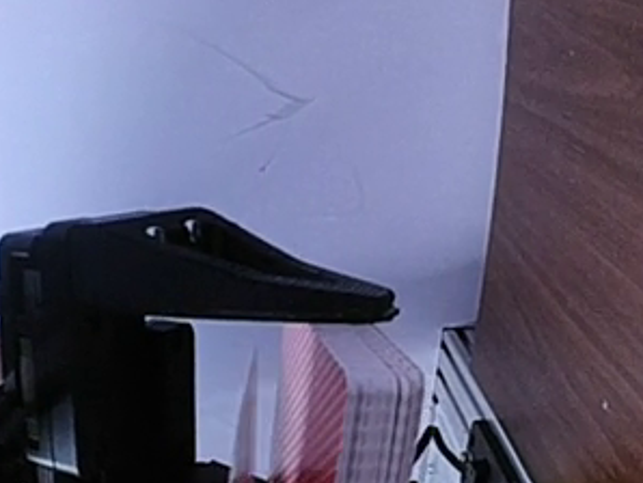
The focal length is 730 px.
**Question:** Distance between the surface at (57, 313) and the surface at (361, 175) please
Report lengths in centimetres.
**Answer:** Close to 43.6 cm.

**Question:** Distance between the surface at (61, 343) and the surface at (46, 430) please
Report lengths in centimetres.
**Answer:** Close to 2.6 cm.

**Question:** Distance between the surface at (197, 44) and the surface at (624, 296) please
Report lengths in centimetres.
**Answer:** Close to 35.5 cm.

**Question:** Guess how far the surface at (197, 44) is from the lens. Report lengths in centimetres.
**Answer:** 54.0 cm.

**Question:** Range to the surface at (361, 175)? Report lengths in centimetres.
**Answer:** 59.9 cm, roughly.

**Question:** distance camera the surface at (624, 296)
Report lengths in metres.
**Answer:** Roughly 0.367 m from the viewpoint.

